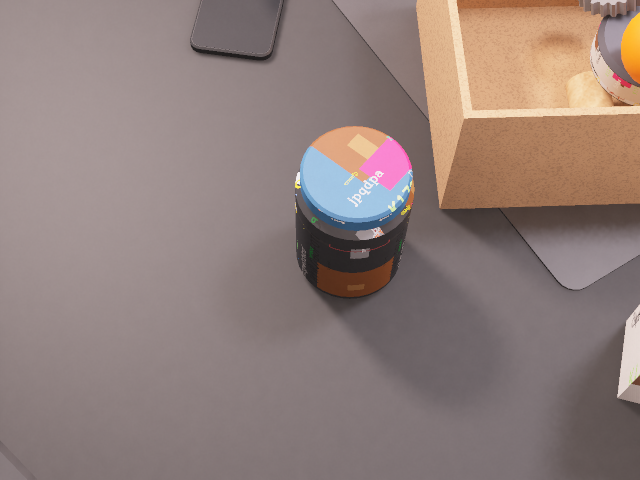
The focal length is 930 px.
Query: the spot at pixel (446, 100) or the jar seen at (352, 211) nearer to camera
Result: It looks like the jar seen at (352, 211) is nearer.
Query: What's the distance from my viewpoint to the spot at pixel (123, 231), in cm?
Result: 69.6 centimetres, roughly.
Query: Depth to the spot at pixel (382, 158), please. Report lengths in cm.
Result: 59.1 centimetres from the camera.
Query: Given the spot at pixel (571, 91) and the spot at pixel (337, 207), return the one closer to the camera.
Result: The spot at pixel (337, 207) sits closer.
Query: Estimate the distance that separates the spot at pixel (446, 100) and the jar seen at (352, 211). Report lengths in cm.
Result: The distance is about 14.1 centimetres.
Query: At what distance from the camera does the spot at pixel (132, 229) appear, in cm?
Result: 69.7 centimetres, roughly.
Query: Please tell me the depth of the spot at pixel (9, 427) as seen from the camera. Report lengths in cm.
Result: Estimated at 62.6 centimetres.
Query: how far apart the spot at pixel (337, 207) and the spot at pixel (571, 91)
Report lengths in cm.
Result: That's roughly 26.1 centimetres.
